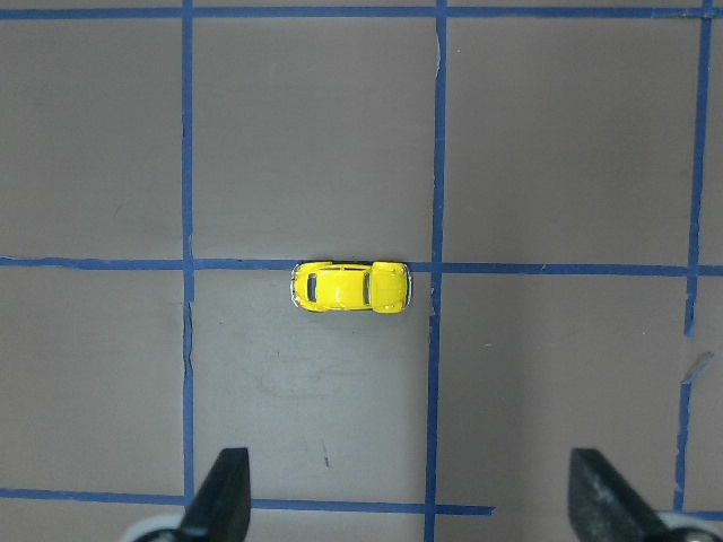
How far must I push the gripper forward so the fingertips line up with the yellow beetle car, in centimeters? Number only.
31.4
Gripper-frame vertical error to the yellow beetle car, in centimeters? Number only. Use signs: + is down.
-1.1
